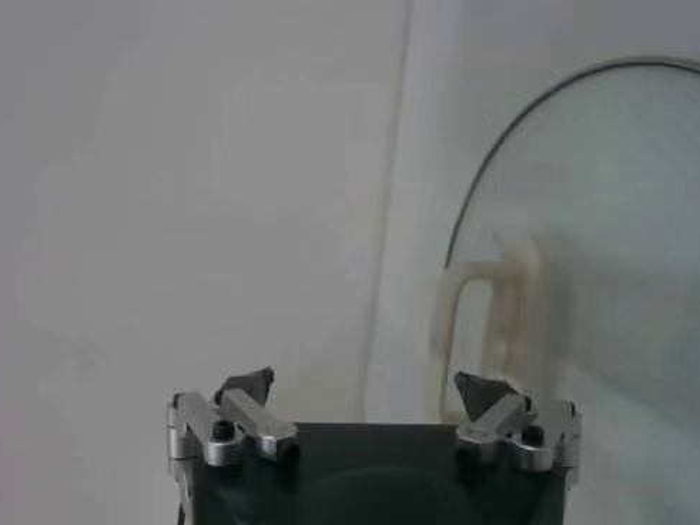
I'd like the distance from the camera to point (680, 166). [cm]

17.8 centimeters

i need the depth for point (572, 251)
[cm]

23.4 centimeters

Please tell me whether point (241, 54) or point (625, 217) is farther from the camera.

Point (241, 54)

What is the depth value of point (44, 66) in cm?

46.3 centimeters

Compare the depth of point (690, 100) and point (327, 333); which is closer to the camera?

Point (690, 100)

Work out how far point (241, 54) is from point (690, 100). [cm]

43.7 centimeters

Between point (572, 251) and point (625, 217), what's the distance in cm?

3.5 centimeters

